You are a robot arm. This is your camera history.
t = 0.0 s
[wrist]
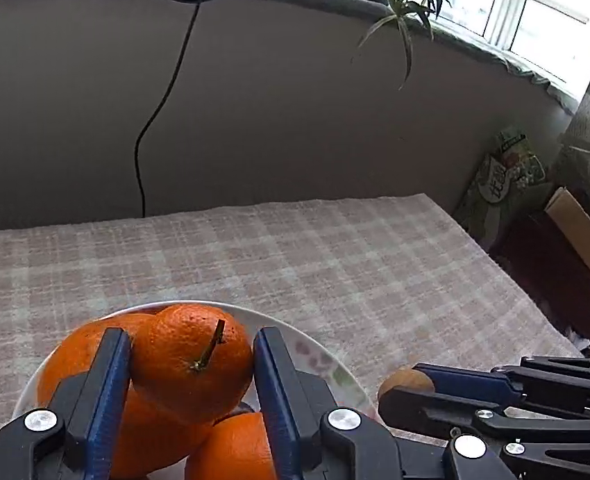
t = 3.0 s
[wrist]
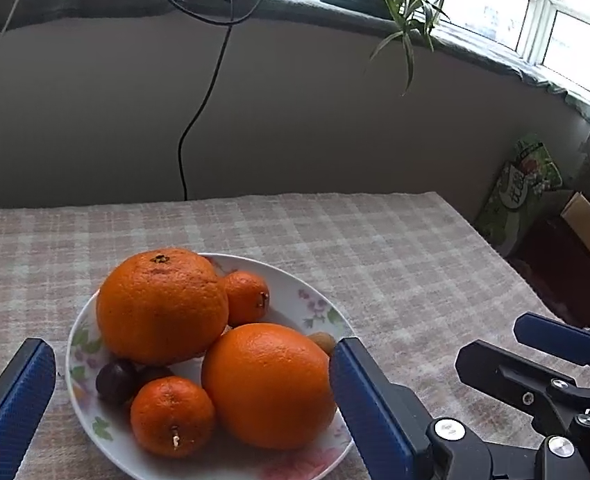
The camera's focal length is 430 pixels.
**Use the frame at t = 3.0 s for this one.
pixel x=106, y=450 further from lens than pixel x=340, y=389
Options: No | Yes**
Yes

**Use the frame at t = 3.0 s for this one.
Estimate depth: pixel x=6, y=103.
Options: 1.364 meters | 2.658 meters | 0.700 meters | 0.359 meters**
0.359 meters

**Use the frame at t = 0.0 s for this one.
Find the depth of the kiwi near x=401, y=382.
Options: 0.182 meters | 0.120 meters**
0.182 meters

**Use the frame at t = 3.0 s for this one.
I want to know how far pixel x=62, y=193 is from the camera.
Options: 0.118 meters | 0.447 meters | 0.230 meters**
0.447 meters

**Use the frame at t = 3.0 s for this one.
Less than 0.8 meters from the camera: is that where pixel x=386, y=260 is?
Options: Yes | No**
Yes

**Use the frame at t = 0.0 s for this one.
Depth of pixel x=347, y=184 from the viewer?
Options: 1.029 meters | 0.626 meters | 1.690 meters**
0.626 meters

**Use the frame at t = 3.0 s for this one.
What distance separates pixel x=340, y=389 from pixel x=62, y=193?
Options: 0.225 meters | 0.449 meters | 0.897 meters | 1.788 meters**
0.449 meters

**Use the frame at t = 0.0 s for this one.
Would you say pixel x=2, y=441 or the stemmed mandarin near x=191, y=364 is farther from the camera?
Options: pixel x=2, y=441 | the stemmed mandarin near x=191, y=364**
the stemmed mandarin near x=191, y=364

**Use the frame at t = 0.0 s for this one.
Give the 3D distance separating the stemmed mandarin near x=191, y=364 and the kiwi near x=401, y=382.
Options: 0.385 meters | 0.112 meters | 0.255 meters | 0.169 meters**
0.112 meters

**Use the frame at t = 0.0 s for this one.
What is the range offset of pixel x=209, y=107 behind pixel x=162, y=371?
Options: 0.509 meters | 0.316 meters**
0.316 meters

